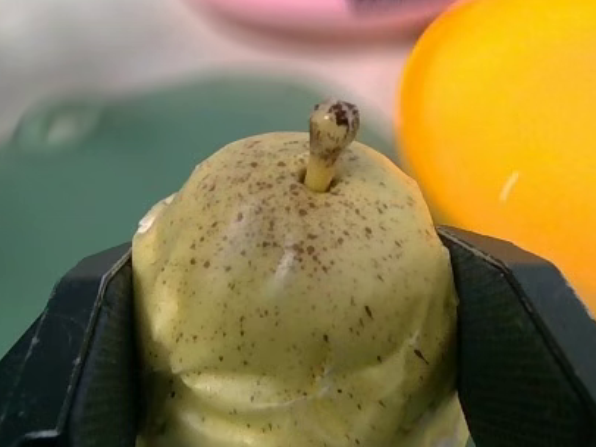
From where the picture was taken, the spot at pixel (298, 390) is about 7.3 cm away.
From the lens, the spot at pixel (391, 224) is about 8.0 cm away.
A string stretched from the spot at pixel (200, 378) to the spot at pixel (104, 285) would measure 1.8 cm.
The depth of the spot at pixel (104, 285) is 7.5 cm.
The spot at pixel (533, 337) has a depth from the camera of 7.0 cm.
